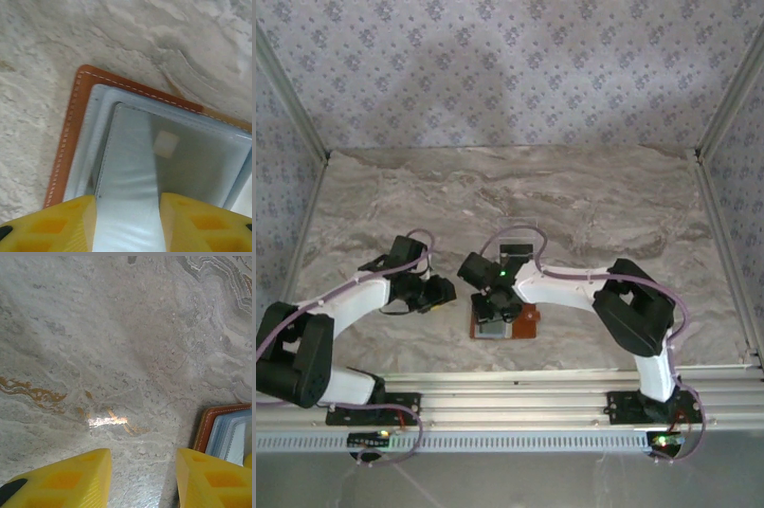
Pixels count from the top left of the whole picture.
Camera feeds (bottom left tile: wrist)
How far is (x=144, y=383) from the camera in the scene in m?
0.11

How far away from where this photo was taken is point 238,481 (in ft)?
0.21

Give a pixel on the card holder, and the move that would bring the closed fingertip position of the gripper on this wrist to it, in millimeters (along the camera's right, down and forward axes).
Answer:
[243,431], offset (79, 2, 53)

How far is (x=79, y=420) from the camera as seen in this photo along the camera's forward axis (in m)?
0.10

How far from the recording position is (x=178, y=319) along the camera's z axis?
0.11 m

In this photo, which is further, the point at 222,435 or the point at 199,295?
the point at 222,435

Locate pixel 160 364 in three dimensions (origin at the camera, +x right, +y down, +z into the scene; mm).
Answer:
(19, -10, 112)

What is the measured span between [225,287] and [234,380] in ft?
0.21

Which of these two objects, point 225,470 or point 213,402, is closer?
point 225,470

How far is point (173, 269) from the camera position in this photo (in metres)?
0.10

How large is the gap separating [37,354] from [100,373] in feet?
0.09

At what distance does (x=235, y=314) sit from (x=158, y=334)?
0.193ft

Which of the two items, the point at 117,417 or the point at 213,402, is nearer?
the point at 117,417

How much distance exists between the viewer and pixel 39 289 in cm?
7.9

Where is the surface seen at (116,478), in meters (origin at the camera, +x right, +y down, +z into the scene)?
(-0.005, 0.058, 0.124)

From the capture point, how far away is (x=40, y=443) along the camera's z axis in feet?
0.32

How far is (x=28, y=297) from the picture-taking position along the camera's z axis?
0.08m
